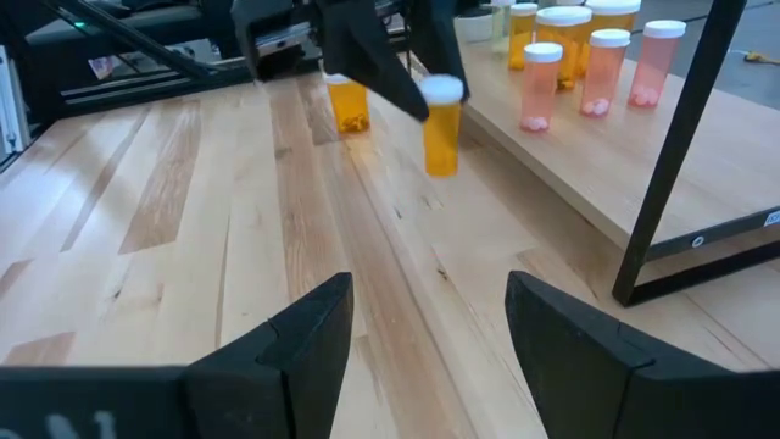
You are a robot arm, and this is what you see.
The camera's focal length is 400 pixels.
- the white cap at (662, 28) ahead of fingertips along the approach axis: 0.231 metres
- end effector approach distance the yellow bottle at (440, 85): 0.151 metres
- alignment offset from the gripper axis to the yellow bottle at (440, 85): right 0.015 metres and up 0.049 metres
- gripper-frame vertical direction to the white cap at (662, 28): up
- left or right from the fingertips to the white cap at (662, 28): right
